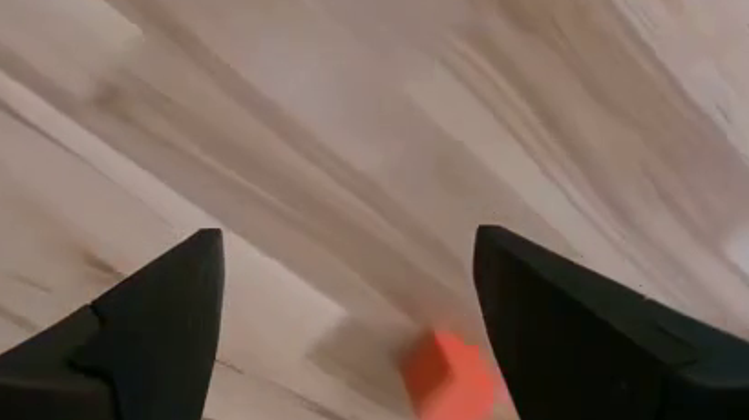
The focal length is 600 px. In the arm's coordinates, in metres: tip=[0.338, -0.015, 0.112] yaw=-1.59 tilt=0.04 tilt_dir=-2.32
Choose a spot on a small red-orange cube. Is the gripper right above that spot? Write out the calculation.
Small red-orange cube: at (452, 378)
Where the gripper would land: (320, 76)
Gap right in the image ≈ 0.056 m
Gap up in the image ≈ -0.126 m
Image right, in the arm's axes = (cos(yaw), sin(yaw)) = (cos(-1.59), sin(-1.59)) = (-0.019, -1.000)
Image up, in the arm's axes = (-sin(yaw), cos(yaw)) = (1.000, -0.019)
Move = gap right × image right + gap up × image up = 0.056 × (-0.019, -1.000) + (-0.126) × (1.000, -0.019) = (-0.127, -0.054) m
New position = tip + move = (0.338, -0.015) + (-0.127, -0.054) = (0.211, -0.069) m
Length of the move = √((-0.127)² + (-0.054)²) = 0.138 m
Lined up (within 0.02 m)? 0.138 ≥ 0.02, so no
